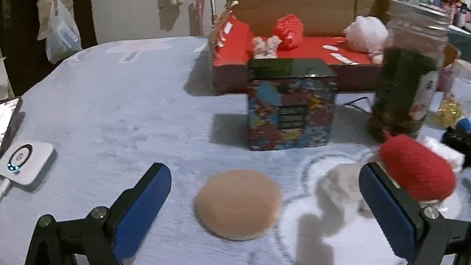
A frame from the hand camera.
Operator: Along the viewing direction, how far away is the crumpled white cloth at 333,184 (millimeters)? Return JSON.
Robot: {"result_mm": 137}
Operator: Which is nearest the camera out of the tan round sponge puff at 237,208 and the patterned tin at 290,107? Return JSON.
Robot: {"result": "tan round sponge puff"}
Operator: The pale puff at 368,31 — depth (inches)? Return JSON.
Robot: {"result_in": 15.2}
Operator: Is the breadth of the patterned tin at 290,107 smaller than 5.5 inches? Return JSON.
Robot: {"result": true}
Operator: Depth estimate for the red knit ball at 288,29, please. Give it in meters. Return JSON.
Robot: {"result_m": 0.383}
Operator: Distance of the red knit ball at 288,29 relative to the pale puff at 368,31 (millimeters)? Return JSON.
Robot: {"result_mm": 154}
